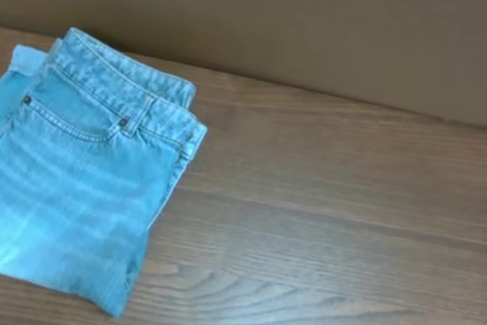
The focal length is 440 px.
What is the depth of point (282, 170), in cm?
52.8
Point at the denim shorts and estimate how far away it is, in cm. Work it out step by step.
Position in the image: (45, 202)
Endpoints: (9, 275), (115, 52)
Size in the image = √((115 − 9)² + (275 − 52)²) = 247 px
Physical size ≈ 26.1 cm
Depth = focal length × physical size ÷ size in the image = 440 × 26.1 ÷ 247 = 46.5 cm
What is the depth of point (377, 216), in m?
0.523
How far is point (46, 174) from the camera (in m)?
0.461
